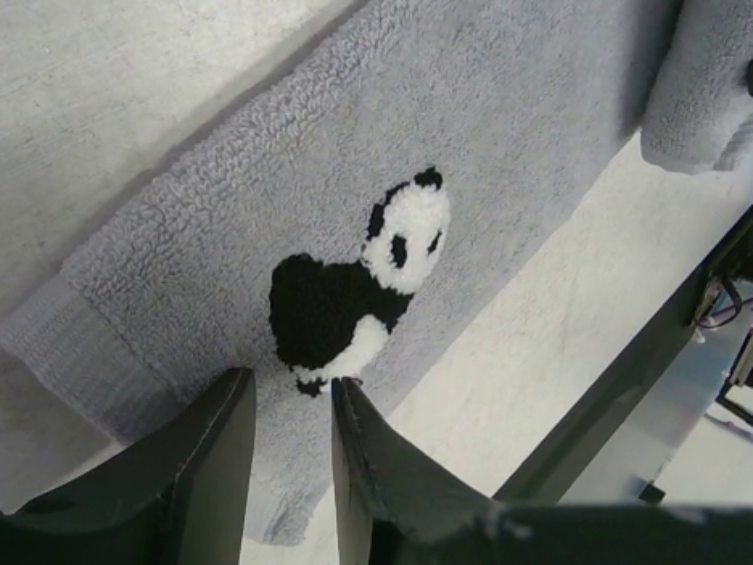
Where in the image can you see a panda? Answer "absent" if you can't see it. x=364, y=284
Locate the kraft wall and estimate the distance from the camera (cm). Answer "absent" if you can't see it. absent
